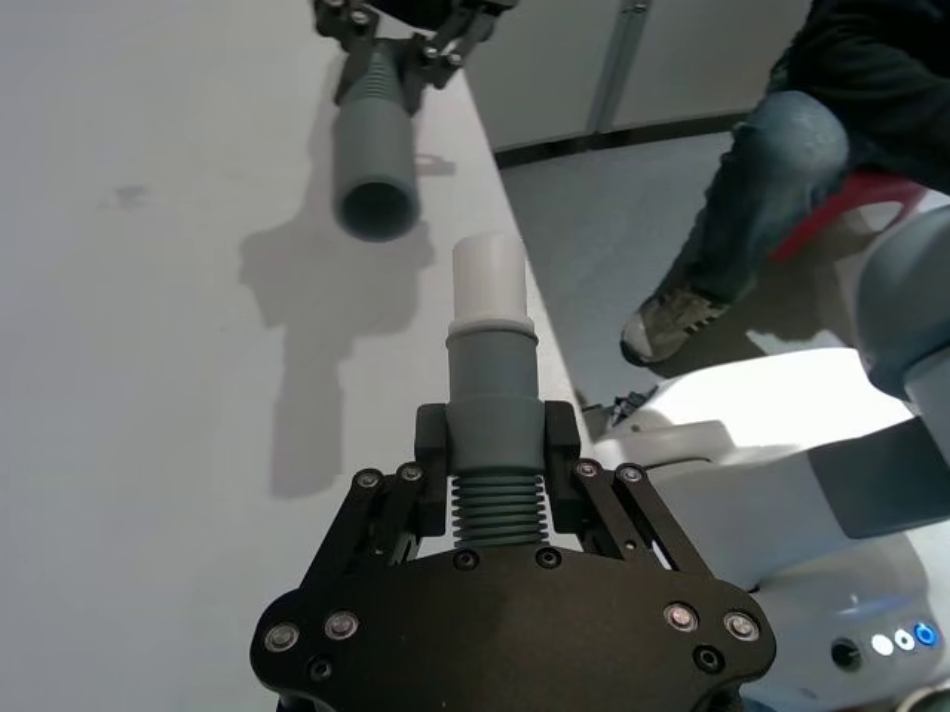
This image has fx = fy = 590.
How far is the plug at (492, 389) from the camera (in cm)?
17.6
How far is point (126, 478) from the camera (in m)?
0.25
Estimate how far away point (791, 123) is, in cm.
79.9
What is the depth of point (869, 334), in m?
0.45
